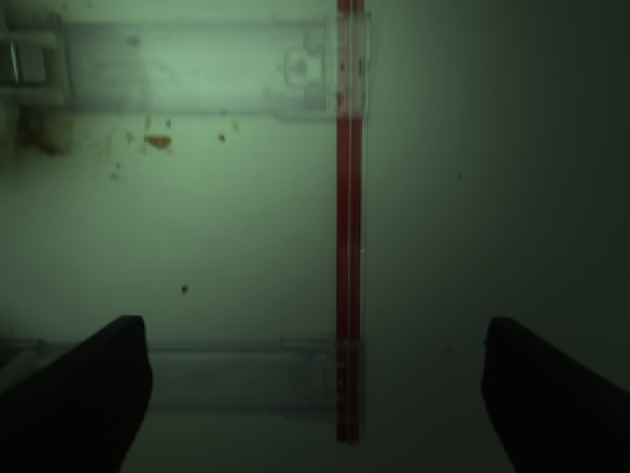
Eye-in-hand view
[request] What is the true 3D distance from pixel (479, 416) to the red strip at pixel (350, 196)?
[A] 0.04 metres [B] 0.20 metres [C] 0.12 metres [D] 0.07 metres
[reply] [C] 0.12 metres
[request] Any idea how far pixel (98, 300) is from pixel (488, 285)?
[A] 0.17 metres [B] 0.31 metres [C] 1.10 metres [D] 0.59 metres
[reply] [A] 0.17 metres
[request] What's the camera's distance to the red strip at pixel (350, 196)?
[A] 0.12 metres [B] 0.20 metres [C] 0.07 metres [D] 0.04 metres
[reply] [B] 0.20 metres
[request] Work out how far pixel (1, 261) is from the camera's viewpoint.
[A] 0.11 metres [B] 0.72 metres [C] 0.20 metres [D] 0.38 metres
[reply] [C] 0.20 metres
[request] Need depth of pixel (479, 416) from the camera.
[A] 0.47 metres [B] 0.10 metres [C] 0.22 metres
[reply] [C] 0.22 metres
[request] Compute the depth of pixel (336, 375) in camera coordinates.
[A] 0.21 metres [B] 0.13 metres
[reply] [A] 0.21 metres
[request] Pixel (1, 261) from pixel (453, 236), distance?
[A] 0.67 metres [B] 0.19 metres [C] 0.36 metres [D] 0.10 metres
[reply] [B] 0.19 metres
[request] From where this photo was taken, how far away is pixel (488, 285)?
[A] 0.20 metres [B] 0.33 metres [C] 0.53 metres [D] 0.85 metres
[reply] [A] 0.20 metres
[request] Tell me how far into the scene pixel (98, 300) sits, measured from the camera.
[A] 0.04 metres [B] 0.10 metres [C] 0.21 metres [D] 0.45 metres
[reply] [C] 0.21 metres
